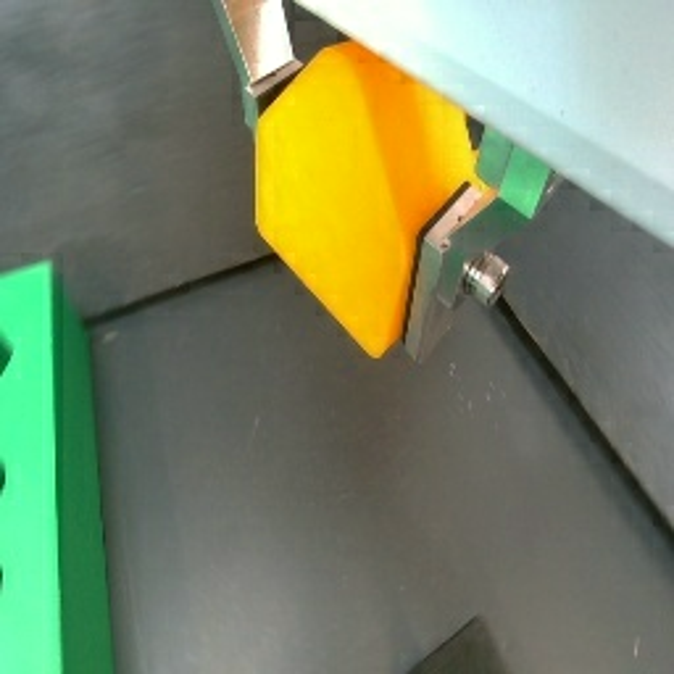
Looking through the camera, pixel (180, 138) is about 10.2 inches away.
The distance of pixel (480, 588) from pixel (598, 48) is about 7.5 inches.
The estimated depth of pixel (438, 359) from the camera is 10.2 inches.
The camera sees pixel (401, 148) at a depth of 4.6 inches.
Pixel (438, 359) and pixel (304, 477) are 4.0 inches apart.
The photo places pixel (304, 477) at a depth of 8.7 inches.
